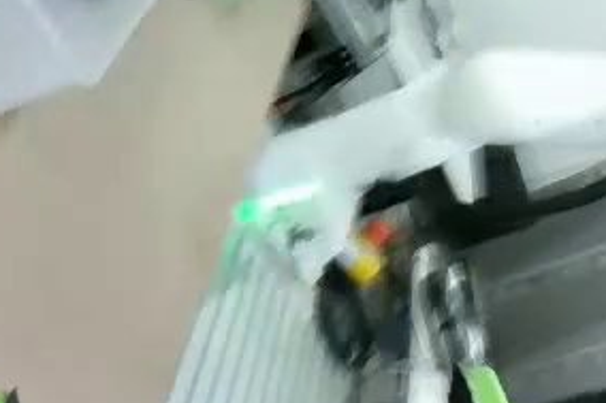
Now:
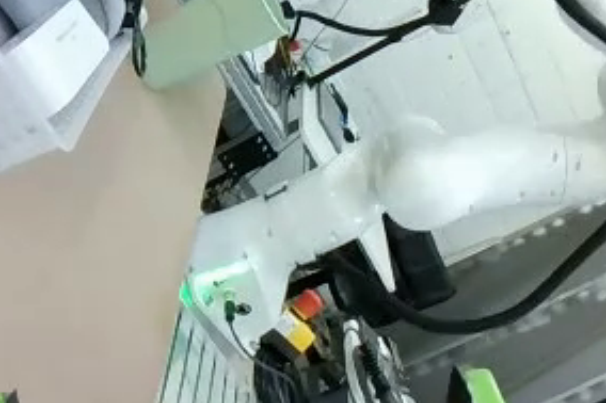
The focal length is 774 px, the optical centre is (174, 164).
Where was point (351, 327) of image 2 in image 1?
[420, 256]
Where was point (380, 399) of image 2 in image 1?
[445, 333]
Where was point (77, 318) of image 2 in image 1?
[108, 255]
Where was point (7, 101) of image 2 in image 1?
[29, 32]
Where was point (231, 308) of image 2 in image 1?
[293, 233]
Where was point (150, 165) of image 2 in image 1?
[207, 88]
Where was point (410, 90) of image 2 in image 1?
[504, 8]
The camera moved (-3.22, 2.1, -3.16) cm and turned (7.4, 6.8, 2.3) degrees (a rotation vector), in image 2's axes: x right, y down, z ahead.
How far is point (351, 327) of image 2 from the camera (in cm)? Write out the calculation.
Match in image 1: (420, 256)
Lens distortion: too large to triangulate
Depth ≈ 136.0 cm
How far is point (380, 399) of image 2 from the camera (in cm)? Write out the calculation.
Match in image 1: (445, 333)
Lens distortion: too large to triangulate
Depth ≈ 128.1 cm
